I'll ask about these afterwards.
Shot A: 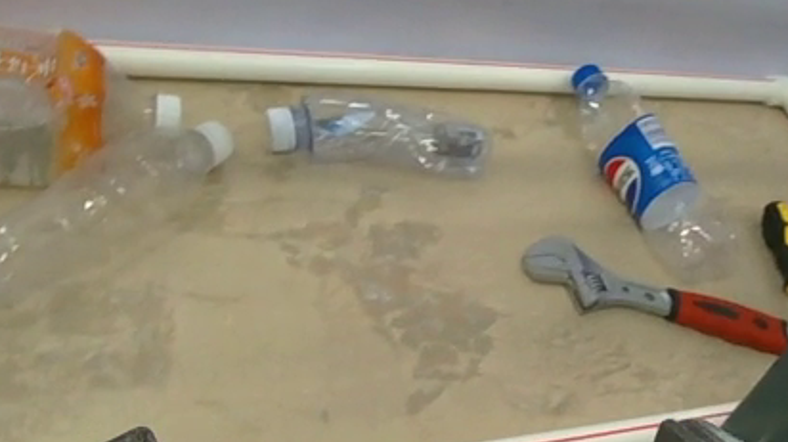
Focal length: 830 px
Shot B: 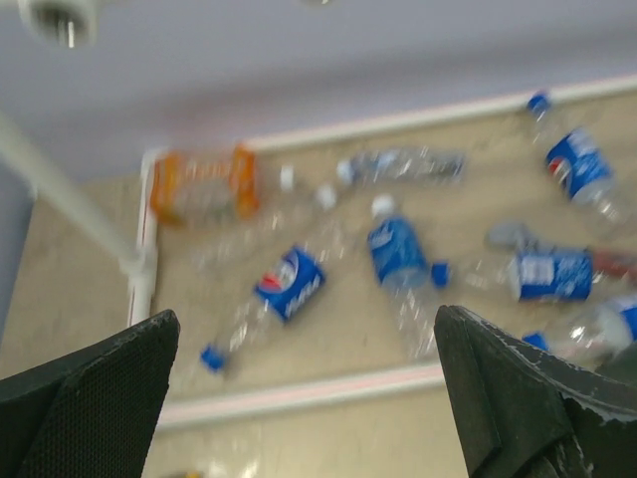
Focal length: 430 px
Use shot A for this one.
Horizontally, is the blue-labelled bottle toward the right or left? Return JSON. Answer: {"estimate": "right"}
